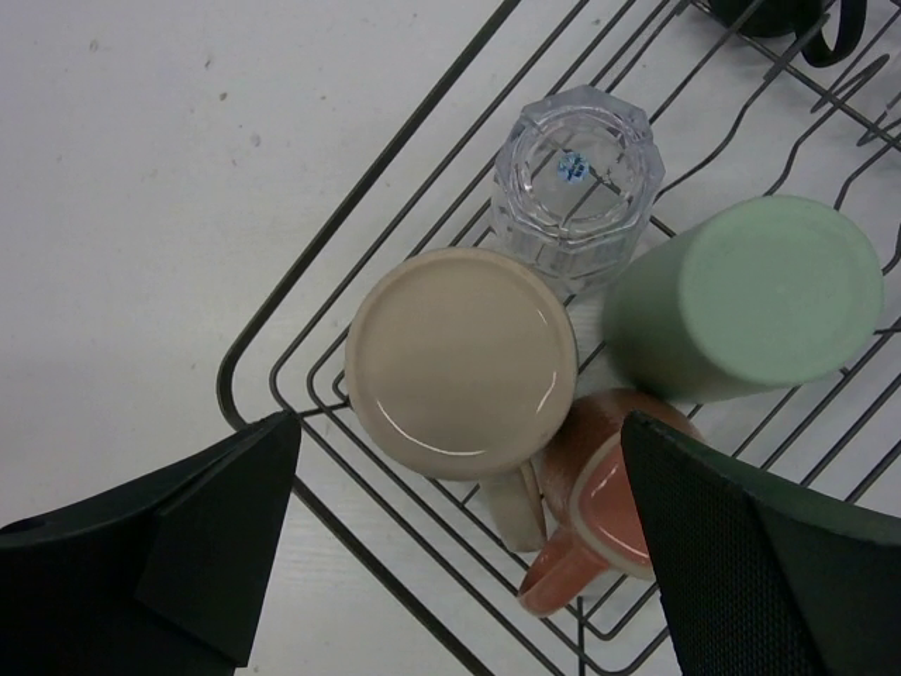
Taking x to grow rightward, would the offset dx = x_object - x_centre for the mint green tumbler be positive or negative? Positive.
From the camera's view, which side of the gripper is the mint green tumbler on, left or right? Right.
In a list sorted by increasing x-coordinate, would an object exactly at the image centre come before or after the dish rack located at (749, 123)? Before.
